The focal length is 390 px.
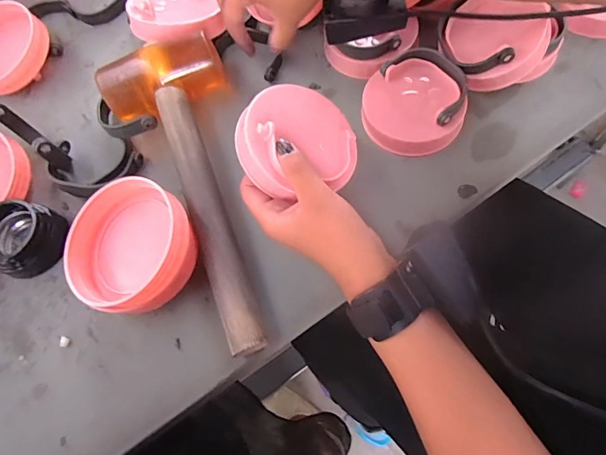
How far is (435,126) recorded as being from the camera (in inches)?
13.35

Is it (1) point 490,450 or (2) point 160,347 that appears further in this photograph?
(2) point 160,347

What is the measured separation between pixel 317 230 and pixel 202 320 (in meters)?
0.125

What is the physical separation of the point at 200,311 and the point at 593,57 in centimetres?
44.5

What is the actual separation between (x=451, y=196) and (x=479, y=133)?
7.4 cm

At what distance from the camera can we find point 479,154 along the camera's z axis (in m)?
0.346

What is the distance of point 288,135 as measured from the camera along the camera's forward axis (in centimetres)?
30.5

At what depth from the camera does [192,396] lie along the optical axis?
0.983 feet

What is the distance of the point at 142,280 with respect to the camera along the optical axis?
0.305 metres

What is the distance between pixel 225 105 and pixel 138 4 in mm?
125

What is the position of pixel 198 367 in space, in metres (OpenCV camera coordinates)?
(-0.078, 0.106, 0.308)

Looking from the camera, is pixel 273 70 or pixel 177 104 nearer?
pixel 177 104

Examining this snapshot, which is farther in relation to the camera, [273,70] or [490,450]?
[273,70]

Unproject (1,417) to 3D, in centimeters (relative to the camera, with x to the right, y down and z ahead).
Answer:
(-22.1, 14.1, 31.6)

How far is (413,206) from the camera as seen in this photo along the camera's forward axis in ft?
1.105

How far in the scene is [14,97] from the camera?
0.435m

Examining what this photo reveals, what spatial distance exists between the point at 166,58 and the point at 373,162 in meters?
0.215

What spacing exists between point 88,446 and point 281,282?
176 millimetres

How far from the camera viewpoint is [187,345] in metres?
0.319

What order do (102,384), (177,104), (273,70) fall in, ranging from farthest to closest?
1. (273,70)
2. (177,104)
3. (102,384)

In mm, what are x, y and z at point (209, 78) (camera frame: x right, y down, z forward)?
(-88, -142, 386)

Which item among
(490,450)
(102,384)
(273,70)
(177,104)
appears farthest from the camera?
(273,70)

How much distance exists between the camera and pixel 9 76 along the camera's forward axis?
1.413ft
